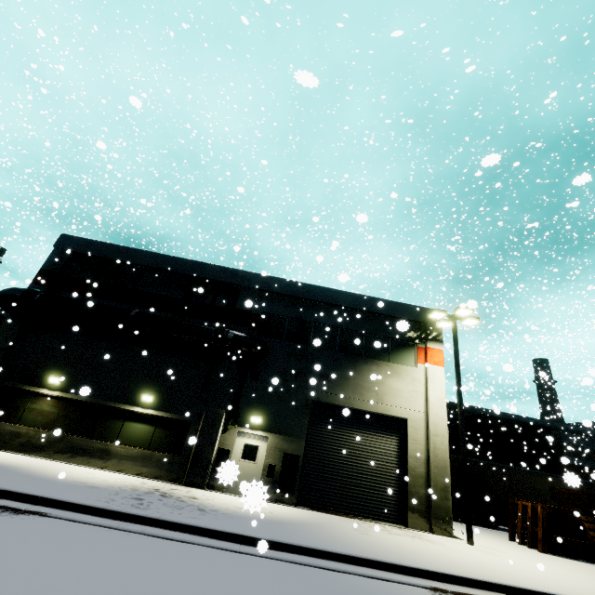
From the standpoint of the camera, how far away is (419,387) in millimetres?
15938

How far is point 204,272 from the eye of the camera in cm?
1734

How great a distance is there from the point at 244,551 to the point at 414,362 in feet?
41.6

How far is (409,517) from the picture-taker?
1329cm

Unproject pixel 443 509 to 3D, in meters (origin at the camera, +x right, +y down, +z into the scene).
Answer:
(6.58, 9.55, 13.37)

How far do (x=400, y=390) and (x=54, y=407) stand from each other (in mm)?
16863

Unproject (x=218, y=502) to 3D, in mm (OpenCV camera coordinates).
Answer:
(-2738, 7144, 10367)

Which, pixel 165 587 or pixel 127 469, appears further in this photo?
pixel 127 469

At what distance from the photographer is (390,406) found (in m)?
15.3

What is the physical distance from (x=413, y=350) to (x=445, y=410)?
3430 millimetres

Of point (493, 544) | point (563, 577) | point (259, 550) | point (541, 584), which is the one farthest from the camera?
point (493, 544)

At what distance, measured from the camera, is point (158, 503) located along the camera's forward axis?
8.68 metres

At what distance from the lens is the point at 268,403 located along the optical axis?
48.5 ft

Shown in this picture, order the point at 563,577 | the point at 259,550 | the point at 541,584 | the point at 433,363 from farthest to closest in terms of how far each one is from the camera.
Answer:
1. the point at 433,363
2. the point at 563,577
3. the point at 541,584
4. the point at 259,550

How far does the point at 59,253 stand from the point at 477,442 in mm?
36098

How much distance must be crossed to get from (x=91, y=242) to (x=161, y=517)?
16.0 m

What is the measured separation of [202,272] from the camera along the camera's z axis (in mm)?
17328

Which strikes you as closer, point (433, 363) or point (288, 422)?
point (288, 422)

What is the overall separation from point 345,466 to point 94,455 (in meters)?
11.3

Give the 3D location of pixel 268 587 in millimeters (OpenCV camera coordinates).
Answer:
(-538, 5323, 5469)

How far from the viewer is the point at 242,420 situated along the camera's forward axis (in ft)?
47.0

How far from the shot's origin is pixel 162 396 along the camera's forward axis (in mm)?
14430

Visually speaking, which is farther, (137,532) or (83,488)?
(83,488)
